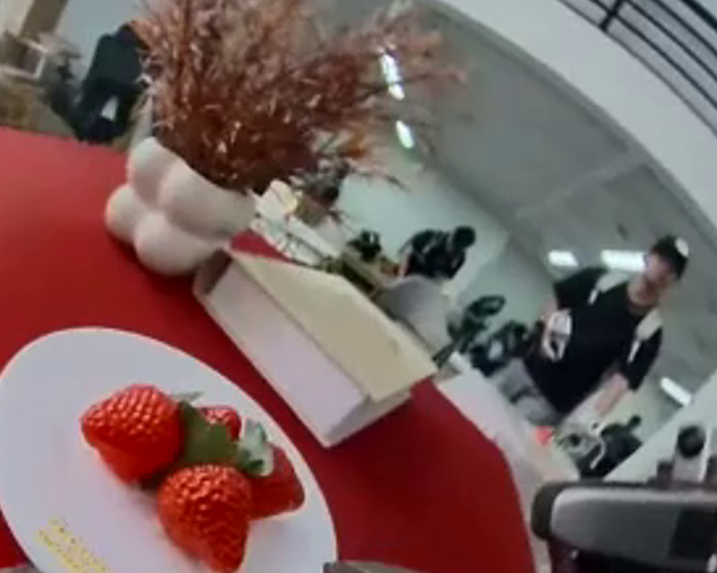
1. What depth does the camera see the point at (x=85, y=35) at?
about 244.4 cm
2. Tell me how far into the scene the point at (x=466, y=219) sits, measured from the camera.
about 539.1 cm
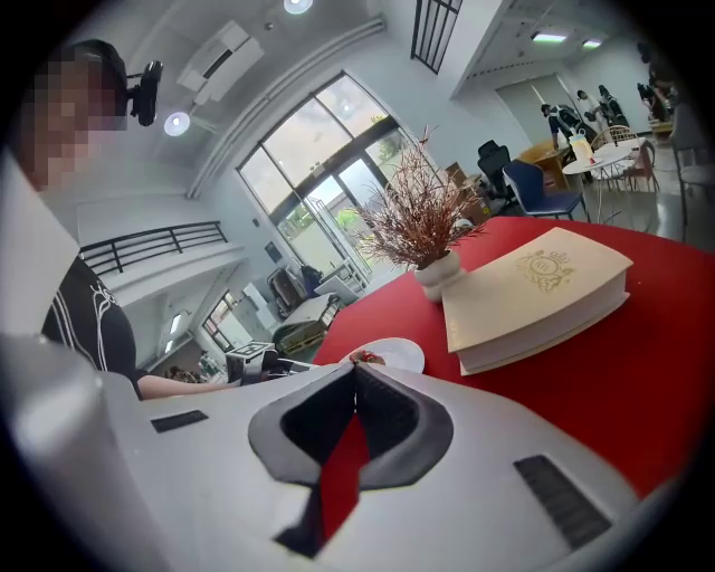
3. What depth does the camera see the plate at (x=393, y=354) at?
about 26.1 cm
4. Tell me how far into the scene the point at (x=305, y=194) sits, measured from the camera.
about 331.7 cm
